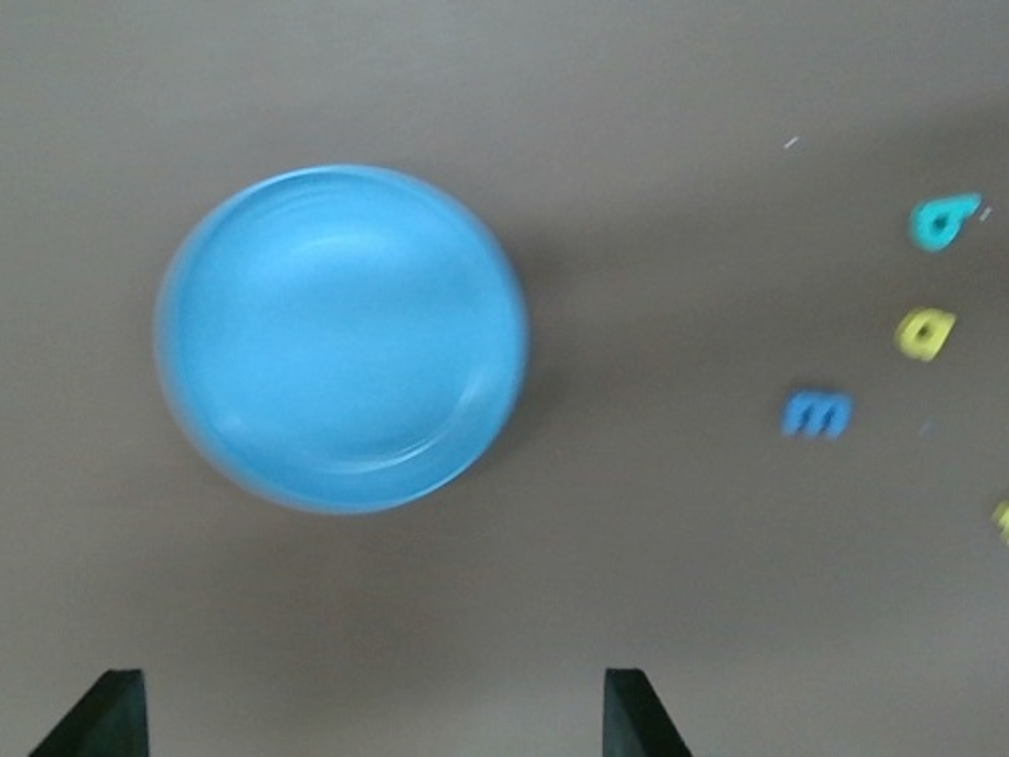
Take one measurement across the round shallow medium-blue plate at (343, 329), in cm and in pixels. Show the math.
Actual size ≈ 19.6 cm
Edge pixels: (342, 167), (342, 511)
Apparent size = 511 - 167 = 344 px
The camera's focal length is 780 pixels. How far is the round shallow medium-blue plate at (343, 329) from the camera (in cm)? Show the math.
Distance from the camera = focal length · actual size / apparent size = 780 · 19.6 / 344 = 44.4 cm
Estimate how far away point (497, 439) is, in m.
0.47
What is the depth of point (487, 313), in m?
0.43
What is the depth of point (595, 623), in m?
0.52
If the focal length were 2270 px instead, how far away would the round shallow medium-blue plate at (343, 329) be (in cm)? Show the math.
Distance from the camera = focal length · actual size / apparent size = 2270 · 19.6 / 344 = 129.3 cm
